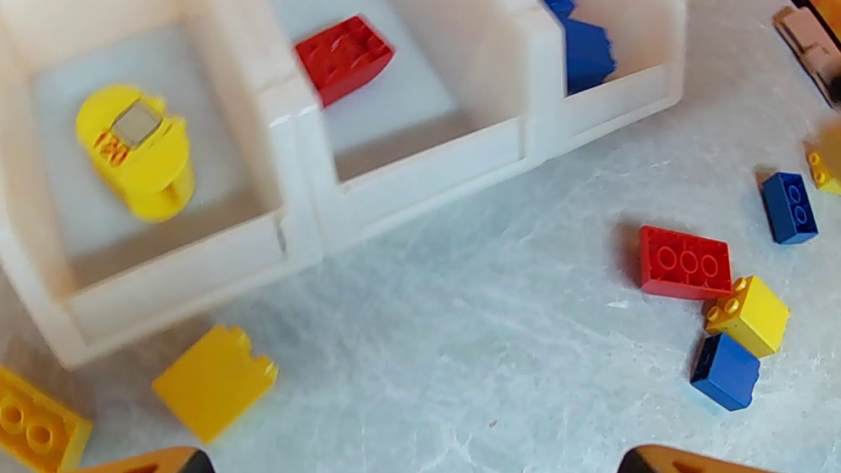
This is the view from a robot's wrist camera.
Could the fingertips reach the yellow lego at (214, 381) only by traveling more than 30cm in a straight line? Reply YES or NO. NO
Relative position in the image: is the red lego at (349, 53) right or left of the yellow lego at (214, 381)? right
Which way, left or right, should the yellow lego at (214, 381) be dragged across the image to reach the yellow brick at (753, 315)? right
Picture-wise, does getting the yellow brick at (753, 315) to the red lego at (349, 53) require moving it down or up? up
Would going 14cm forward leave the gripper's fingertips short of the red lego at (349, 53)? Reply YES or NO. YES
